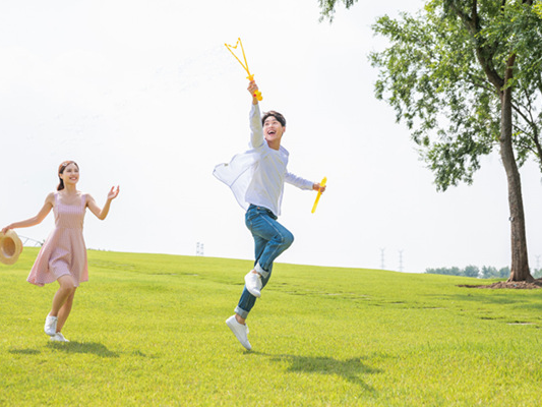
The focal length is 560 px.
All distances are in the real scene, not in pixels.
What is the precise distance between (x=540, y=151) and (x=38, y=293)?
85.1ft

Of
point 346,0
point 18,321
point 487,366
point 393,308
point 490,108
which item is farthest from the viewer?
point 490,108

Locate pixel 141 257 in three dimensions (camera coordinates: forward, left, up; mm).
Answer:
(36562, 8495, -3577)

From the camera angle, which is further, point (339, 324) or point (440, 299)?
point (440, 299)

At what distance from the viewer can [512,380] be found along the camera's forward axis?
5.73 m

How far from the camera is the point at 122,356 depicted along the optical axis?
6507mm

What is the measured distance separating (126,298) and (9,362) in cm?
813

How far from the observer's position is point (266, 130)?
7243mm

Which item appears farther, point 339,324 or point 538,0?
point 538,0

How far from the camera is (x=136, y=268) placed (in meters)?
27.1

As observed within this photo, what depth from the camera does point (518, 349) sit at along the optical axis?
721 centimetres

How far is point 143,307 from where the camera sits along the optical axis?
41.8 feet

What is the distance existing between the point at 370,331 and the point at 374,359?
320 centimetres

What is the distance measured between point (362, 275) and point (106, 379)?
25.0m

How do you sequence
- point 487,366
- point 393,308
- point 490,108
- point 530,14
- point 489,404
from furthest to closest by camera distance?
point 490,108 → point 530,14 → point 393,308 → point 487,366 → point 489,404

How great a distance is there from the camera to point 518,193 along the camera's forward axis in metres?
23.6

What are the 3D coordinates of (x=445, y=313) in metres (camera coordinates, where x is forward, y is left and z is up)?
(13.65, -4.25, -2.68)

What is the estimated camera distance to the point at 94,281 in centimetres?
1774

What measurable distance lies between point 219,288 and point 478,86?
1753 centimetres

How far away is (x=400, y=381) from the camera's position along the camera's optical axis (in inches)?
218

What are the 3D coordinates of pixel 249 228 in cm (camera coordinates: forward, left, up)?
(695, 27, -31)

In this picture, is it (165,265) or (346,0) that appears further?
(165,265)

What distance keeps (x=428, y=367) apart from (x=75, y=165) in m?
5.33
